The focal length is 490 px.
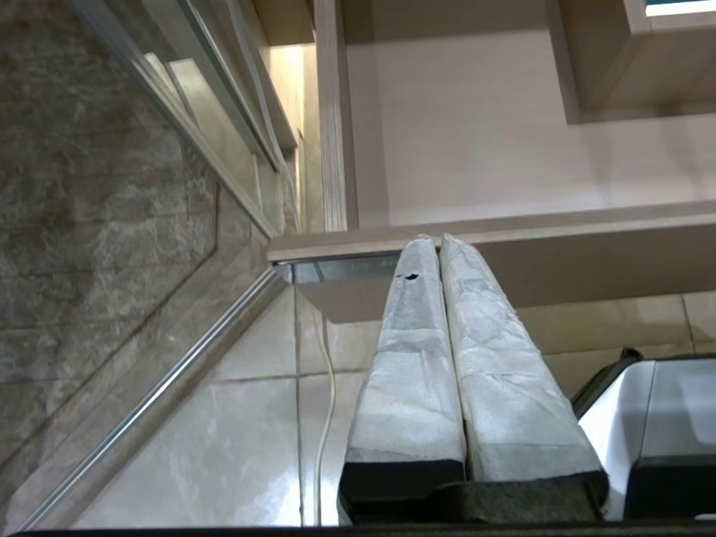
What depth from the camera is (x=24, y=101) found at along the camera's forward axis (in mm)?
828

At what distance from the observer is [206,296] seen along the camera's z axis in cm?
70.9

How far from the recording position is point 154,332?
0.70 meters

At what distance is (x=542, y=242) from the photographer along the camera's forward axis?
0.912 ft

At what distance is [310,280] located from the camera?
0.29m

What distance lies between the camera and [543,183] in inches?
18.96

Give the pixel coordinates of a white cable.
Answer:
(327,423)

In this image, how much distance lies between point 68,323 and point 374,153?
511mm

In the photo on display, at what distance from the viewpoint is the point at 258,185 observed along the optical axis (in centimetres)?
65.7

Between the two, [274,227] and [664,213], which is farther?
[274,227]

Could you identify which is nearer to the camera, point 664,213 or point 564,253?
point 664,213

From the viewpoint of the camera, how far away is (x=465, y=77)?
51.6 centimetres

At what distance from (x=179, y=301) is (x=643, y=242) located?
1.987ft

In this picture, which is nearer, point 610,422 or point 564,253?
point 564,253

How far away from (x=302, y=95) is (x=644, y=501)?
0.71m

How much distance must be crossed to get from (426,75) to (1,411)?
2.302 feet

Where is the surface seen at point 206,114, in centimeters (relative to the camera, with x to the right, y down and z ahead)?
(-14.0, -14.4, 46.6)

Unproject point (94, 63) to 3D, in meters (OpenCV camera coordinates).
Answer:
(-0.432, -0.337, 0.836)
